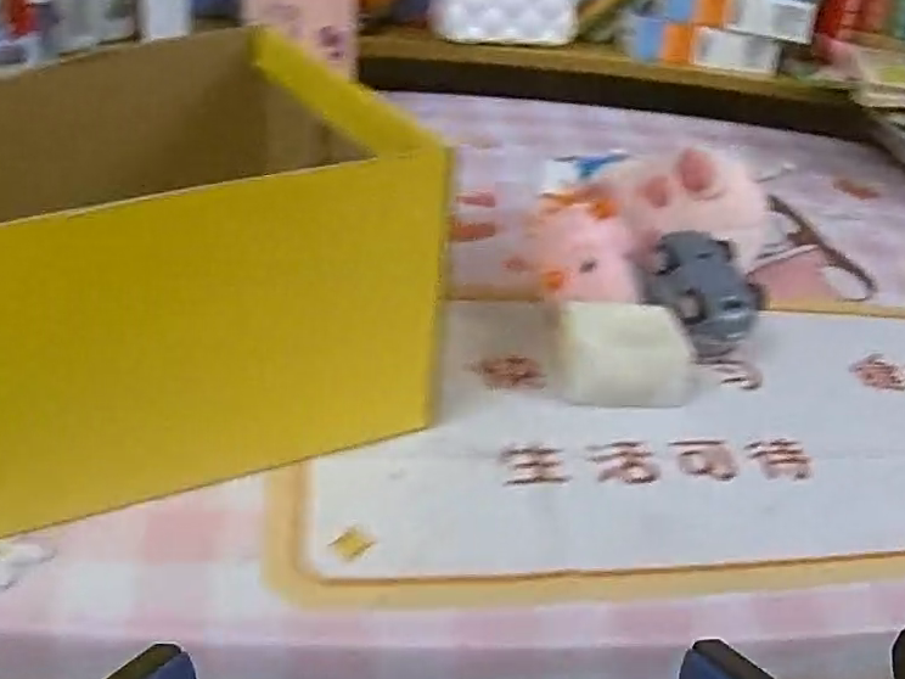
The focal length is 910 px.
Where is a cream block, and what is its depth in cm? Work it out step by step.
Position in the image: (622, 353)
Edges: (553, 352), (693, 357)
Apparent size = √((693 - 553)² + (357 - 352)²) = 140 px
Actual size ≈ 6.1 cm
Distance = focal length × actual size / apparent size = 910 × 6.1 / 140 = 39.6 cm
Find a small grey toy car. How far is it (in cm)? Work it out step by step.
Position in the image: (703, 286)
Edges: (659, 239), (746, 337)
Apparent size = √((746 - 659)² + (337 - 239)²) = 131 px
Actual size ≈ 6.2 cm
Distance = focal length × actual size / apparent size = 910 × 6.2 / 131 = 43.1 cm
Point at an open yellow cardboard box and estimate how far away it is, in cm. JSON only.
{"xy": [96, 316], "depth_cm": 26.7}
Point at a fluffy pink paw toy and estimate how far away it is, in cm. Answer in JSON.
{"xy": [685, 195], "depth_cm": 45.1}
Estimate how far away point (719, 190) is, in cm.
44.4
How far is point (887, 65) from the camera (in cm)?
68.5
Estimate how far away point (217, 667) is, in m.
0.28
